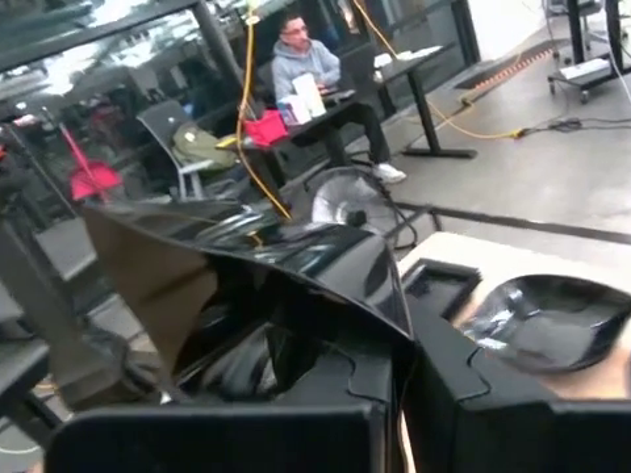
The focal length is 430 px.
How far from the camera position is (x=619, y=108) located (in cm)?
263.6

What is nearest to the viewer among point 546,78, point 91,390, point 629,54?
point 91,390

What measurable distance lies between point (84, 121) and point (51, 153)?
33.8 cm

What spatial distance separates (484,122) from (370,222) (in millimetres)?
1858

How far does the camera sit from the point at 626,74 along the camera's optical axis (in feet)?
9.152

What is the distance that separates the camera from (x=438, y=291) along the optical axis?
33.9cm

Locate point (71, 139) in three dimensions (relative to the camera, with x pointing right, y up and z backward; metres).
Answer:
(-1.852, 0.739, -3.424)

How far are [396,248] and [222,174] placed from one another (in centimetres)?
153.7

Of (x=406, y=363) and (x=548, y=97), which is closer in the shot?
(x=406, y=363)

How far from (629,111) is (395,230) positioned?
1829 millimetres

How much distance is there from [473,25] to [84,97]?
3.915 metres

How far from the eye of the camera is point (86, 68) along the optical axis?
11.265 ft

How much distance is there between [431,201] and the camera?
2681mm

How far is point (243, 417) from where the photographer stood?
0.035 metres

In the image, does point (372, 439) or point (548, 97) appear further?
point (548, 97)

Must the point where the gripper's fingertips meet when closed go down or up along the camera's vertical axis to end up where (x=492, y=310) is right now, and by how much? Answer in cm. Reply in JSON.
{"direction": "down", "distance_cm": 3.4}

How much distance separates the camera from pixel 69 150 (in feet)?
11.197

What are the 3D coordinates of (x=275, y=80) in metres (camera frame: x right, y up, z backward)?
(-0.223, 0.894, -2.471)

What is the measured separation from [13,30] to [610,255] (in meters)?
4.071

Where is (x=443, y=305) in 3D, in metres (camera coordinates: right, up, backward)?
(0.100, -0.053, -0.322)

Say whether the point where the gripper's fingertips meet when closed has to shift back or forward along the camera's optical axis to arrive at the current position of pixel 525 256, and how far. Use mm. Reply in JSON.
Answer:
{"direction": "forward", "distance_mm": 245}

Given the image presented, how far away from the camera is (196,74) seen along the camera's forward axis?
3.731 meters

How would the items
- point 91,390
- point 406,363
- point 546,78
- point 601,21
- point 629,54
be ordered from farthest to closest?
point 546,78, point 601,21, point 629,54, point 91,390, point 406,363

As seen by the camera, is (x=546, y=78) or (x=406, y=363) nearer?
(x=406, y=363)

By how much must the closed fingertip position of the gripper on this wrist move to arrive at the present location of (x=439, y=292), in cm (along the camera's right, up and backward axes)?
(8.0, -2.7, -23.0)

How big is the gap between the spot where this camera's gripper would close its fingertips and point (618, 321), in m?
0.206

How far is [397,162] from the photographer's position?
345.7 cm
